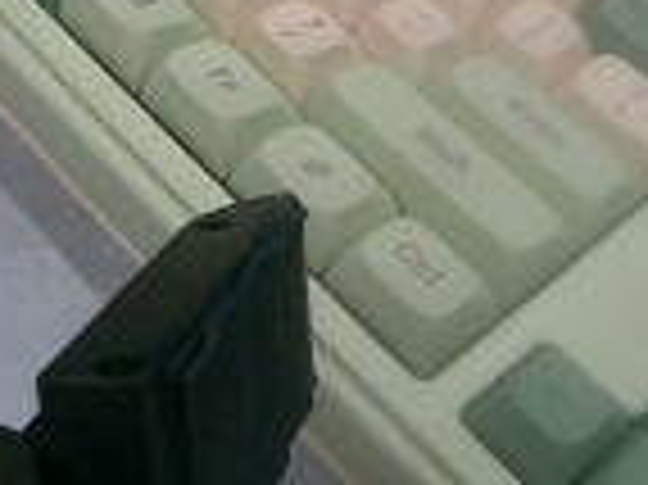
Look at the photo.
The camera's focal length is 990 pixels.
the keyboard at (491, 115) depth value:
17.0 cm.
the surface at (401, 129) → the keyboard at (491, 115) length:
1.7 cm.
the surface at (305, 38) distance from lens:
17.6 cm.
